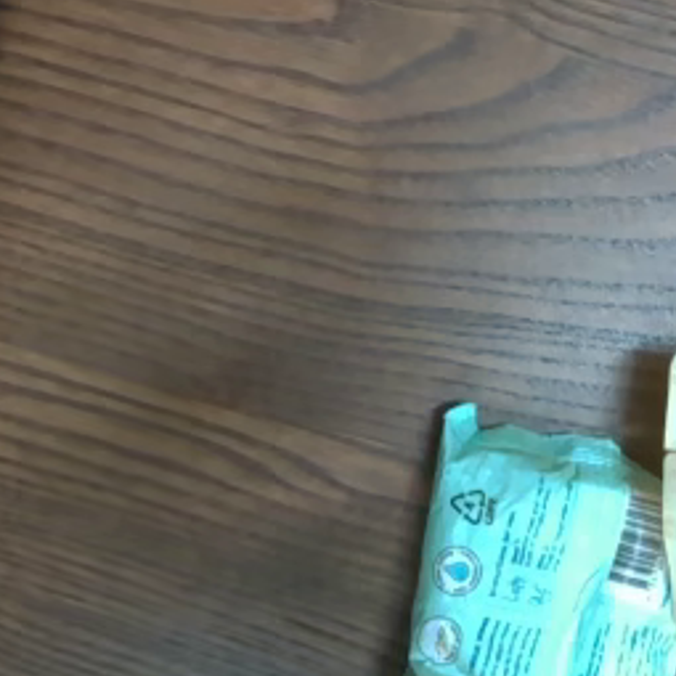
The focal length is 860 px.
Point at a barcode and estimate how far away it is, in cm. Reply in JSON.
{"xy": [634, 568], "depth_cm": 22.7}
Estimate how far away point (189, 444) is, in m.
0.25
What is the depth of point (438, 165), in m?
0.24
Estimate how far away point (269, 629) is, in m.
0.26
